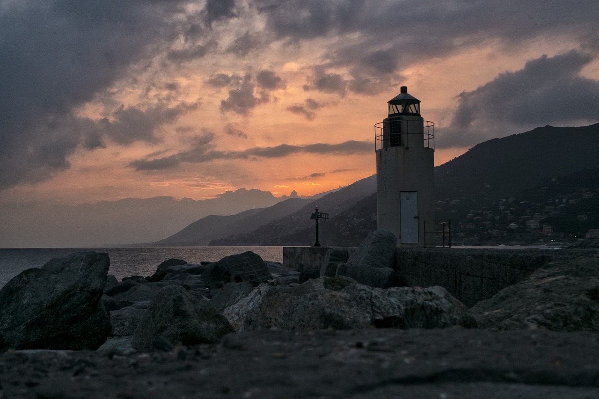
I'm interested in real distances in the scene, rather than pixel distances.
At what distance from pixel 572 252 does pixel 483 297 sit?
182 centimetres

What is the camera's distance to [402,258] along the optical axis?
41.7 ft

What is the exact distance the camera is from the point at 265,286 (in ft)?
24.0

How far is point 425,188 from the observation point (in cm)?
1767

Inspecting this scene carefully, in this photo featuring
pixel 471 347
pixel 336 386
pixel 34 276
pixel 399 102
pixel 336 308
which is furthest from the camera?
pixel 399 102

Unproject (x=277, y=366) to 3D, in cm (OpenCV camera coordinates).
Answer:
(-13, 97, 292)

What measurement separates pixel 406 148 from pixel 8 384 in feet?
52.2

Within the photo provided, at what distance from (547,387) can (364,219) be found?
71638mm

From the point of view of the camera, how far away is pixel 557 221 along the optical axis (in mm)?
60125

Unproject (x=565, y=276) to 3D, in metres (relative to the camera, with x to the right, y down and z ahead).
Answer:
(3.20, 0.93, 6.05)

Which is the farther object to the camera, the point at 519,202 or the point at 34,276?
the point at 519,202

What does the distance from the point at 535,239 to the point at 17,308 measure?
2319 inches

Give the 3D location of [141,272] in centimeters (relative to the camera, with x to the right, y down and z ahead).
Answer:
(-1478, 677, 4691)

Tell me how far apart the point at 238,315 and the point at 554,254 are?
452 centimetres

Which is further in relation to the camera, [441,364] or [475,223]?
[475,223]

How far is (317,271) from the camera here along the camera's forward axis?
17.5 meters

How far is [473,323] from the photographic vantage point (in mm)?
5184

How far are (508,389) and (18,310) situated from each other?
24.6ft

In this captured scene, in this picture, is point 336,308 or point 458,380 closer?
point 458,380

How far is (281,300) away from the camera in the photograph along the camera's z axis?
5531 millimetres

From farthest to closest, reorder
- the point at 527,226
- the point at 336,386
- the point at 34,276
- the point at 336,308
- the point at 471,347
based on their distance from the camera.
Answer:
1. the point at 527,226
2. the point at 34,276
3. the point at 336,308
4. the point at 471,347
5. the point at 336,386

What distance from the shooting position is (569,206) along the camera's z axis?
215ft

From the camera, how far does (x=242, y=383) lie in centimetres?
261
